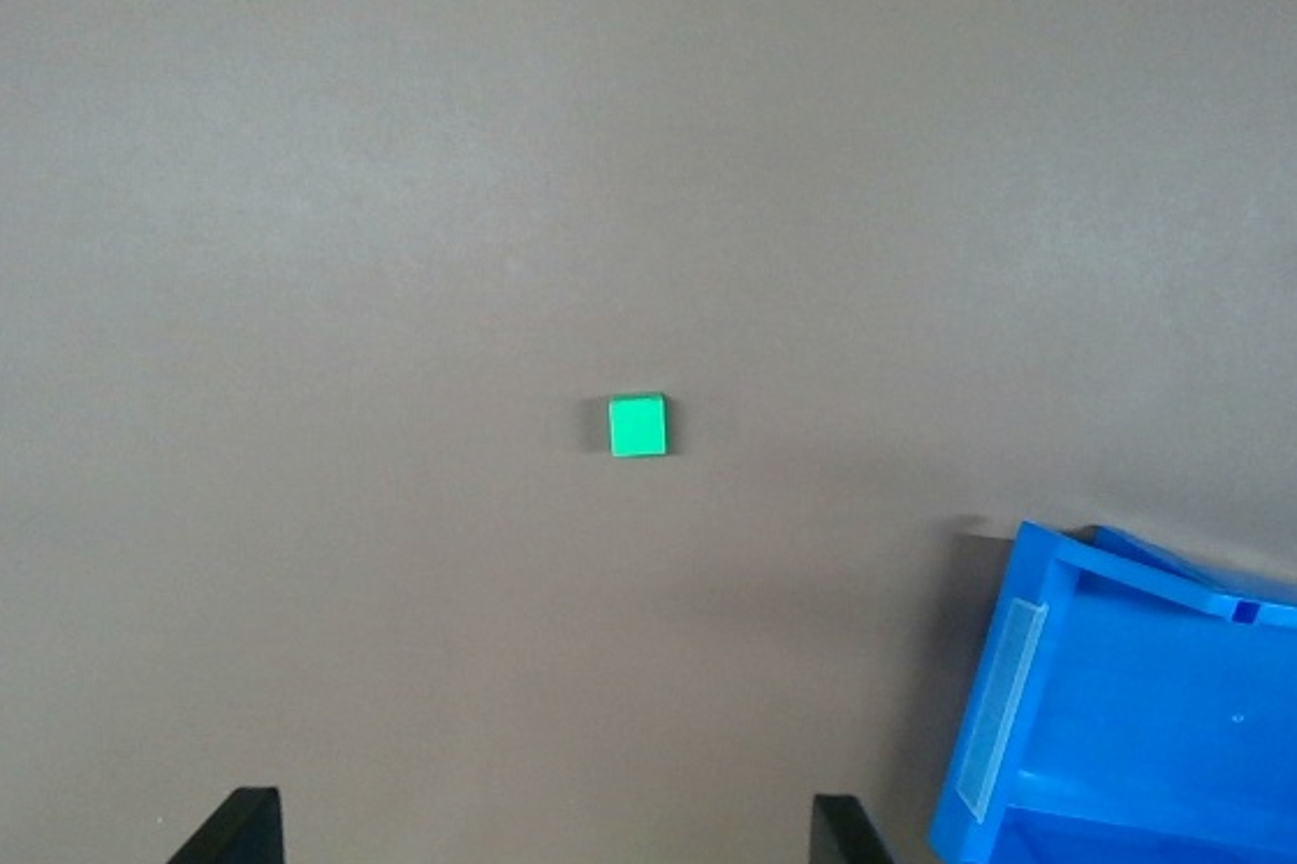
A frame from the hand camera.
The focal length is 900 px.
how wide would u say the green cube at (638,425) is

I'd put it at 4.0cm.

Length of the straight line joining the bin at (1152,807) and the green cube at (638,425)?

Roughly 47.4cm.

